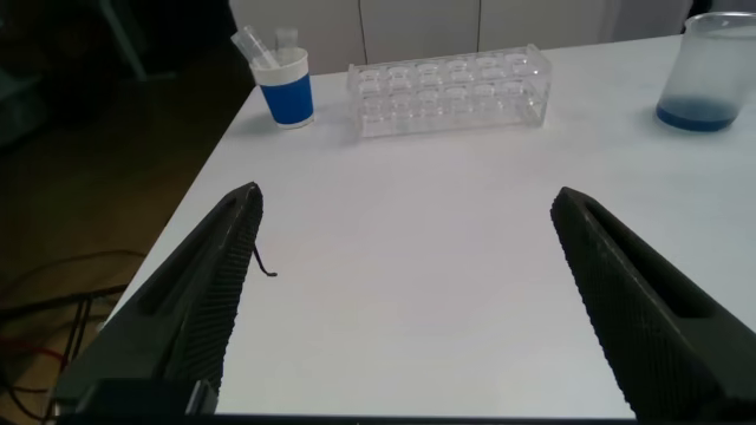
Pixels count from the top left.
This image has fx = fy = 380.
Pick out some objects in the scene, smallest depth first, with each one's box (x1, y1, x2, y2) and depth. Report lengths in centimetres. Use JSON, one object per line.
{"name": "clear cup with blue liquid", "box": [656, 12, 756, 132], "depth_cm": 38.7}
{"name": "clear plastic test tube", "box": [232, 25, 280, 68], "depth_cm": 48.1}
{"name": "blue and white paper cup", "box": [250, 47, 313, 129], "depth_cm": 50.2}

